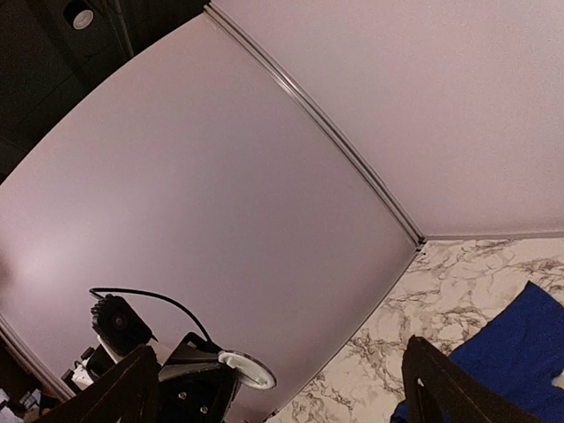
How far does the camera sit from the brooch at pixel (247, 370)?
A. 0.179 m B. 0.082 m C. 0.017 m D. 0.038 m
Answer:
A
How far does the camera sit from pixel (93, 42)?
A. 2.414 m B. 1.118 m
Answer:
A
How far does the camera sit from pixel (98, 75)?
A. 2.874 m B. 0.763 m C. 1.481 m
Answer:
A
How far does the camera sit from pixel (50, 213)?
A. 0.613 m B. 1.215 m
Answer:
A
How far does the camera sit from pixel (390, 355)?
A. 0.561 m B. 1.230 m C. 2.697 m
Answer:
A
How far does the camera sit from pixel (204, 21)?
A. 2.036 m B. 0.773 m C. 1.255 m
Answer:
B
